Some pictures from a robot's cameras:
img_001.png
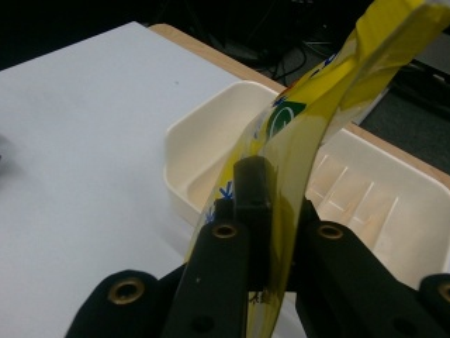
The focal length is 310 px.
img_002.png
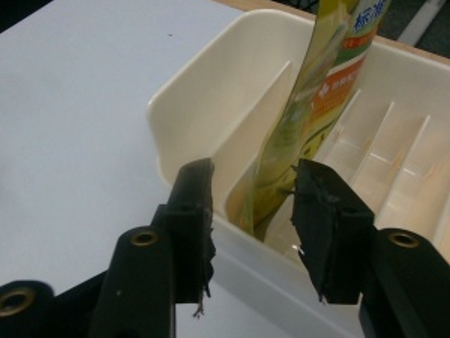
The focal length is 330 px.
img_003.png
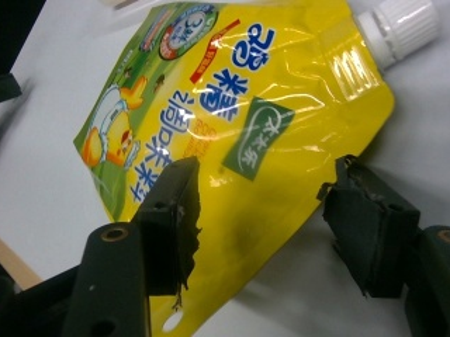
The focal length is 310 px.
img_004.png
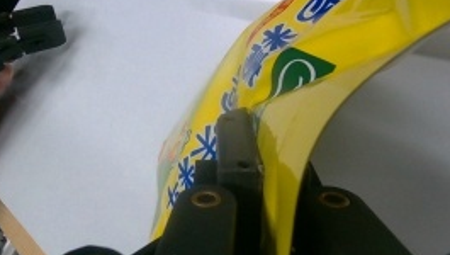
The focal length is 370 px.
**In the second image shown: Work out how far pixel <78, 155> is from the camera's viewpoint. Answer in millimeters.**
284

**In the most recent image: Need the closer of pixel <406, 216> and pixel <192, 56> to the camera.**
pixel <406, 216>

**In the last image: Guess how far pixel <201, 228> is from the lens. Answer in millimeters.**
64

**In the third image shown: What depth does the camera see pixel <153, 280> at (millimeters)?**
79

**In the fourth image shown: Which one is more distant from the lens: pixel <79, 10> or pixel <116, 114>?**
pixel <79, 10>

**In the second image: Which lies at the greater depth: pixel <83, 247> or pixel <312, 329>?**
pixel <83, 247>

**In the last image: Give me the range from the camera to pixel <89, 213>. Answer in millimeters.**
268

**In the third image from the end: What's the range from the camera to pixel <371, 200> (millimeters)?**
249

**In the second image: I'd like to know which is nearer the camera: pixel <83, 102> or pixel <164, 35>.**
pixel <83, 102>

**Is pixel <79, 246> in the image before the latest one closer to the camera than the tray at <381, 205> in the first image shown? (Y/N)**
Y

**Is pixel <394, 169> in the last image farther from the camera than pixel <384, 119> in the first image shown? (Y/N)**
N

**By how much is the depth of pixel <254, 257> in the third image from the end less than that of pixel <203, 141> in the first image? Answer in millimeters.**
96

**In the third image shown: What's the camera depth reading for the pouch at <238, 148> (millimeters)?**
118

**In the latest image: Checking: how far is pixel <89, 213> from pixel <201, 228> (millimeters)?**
229

